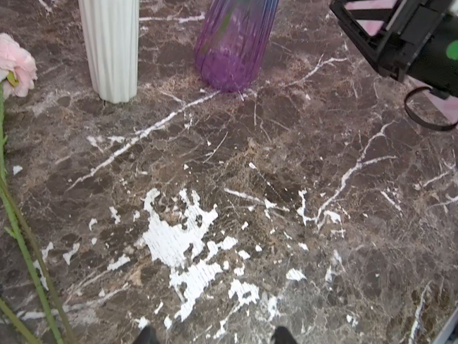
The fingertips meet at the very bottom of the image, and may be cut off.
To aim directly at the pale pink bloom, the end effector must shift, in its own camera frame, up.
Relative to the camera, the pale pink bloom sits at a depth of 308 mm.
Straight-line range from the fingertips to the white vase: 291 mm.
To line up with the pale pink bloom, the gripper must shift left.
